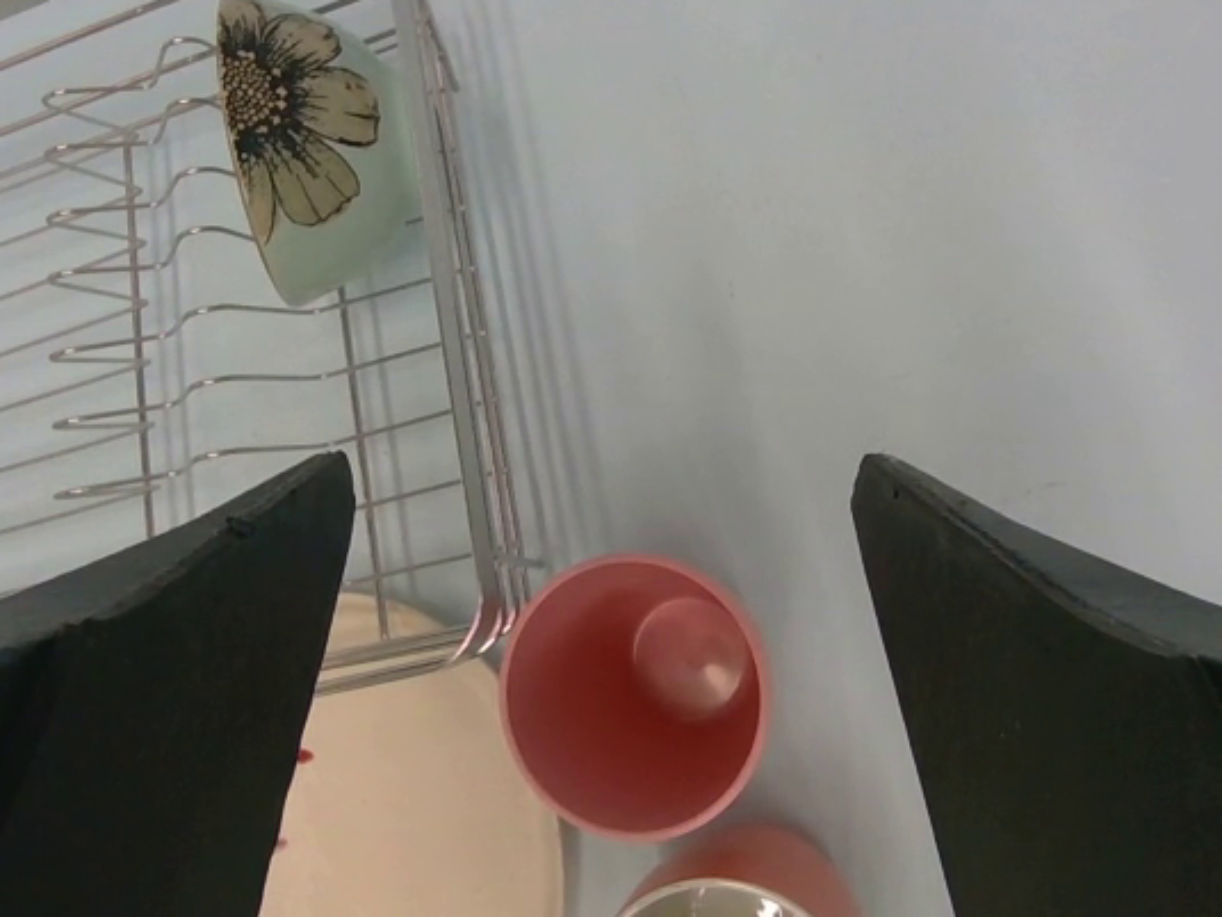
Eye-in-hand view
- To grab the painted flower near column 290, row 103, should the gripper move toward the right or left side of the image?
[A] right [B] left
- B
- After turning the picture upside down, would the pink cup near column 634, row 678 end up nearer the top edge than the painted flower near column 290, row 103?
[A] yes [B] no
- A
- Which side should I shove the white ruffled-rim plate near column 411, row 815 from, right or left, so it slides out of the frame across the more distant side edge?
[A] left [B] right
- A
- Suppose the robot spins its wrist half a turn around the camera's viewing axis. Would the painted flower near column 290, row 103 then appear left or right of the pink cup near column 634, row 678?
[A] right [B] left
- A
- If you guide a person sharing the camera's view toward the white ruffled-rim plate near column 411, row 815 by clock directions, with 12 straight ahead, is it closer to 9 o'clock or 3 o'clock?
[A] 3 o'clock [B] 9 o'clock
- B
